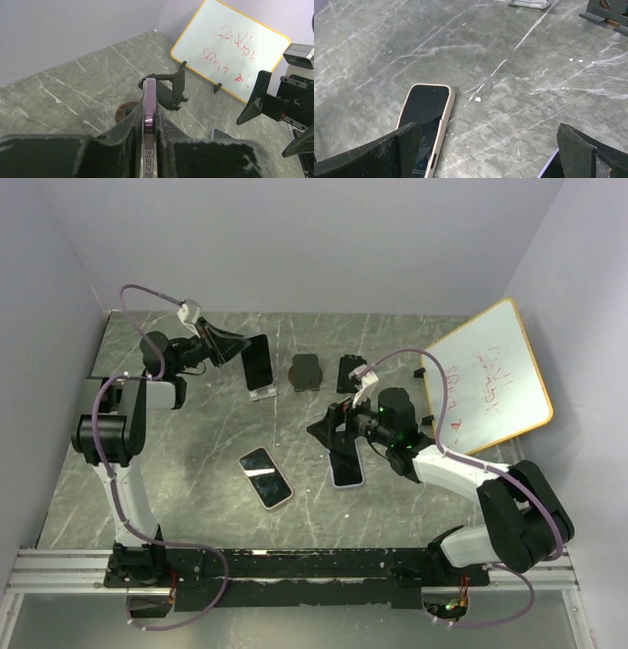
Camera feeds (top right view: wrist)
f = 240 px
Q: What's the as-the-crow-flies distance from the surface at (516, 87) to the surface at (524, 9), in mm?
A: 115mm
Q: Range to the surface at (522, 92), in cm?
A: 27.7cm
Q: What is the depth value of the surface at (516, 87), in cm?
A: 28.3cm
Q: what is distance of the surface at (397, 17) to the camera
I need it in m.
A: 0.454m
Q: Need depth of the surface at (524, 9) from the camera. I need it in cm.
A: 32.2cm
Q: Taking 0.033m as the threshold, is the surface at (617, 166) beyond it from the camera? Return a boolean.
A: true
